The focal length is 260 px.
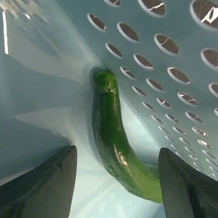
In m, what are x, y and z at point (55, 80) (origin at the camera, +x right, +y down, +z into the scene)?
(-0.024, -0.013, 0.121)

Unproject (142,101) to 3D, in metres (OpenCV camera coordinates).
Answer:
(0.017, -0.004, 0.137)

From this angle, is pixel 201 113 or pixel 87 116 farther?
pixel 87 116

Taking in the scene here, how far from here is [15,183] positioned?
9.2 centimetres

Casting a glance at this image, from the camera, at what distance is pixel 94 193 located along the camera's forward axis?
18.3 cm

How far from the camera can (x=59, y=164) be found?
11.5cm

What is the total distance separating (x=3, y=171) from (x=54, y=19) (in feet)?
0.24

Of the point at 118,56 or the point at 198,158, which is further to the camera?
the point at 198,158

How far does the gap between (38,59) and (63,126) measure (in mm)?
39

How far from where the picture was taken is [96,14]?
3.51 inches

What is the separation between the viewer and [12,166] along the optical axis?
127 millimetres

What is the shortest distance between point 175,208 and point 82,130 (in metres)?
0.07

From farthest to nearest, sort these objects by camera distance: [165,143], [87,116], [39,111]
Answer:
[165,143] > [87,116] > [39,111]

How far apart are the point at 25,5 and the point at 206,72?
0.07 m

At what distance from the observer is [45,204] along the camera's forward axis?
0.09 metres

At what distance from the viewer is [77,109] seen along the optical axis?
137 mm

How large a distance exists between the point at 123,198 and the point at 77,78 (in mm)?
127

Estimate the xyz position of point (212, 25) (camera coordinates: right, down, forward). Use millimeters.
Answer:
(22, -18, 57)

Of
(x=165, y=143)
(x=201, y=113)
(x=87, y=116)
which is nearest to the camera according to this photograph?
(x=201, y=113)

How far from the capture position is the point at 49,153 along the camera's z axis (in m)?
0.14

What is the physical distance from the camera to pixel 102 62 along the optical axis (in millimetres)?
126

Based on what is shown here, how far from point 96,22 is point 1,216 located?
0.223ft

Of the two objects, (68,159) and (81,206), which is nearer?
(68,159)
